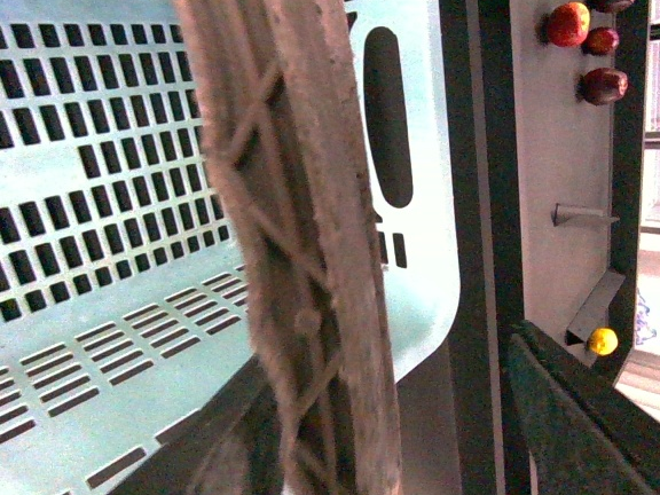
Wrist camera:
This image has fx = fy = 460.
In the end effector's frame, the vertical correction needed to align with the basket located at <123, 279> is 11.3 centimeters down.
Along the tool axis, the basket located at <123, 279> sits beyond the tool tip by 18.2 centimeters.
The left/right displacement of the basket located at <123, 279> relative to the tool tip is 17.8 centimeters to the left.
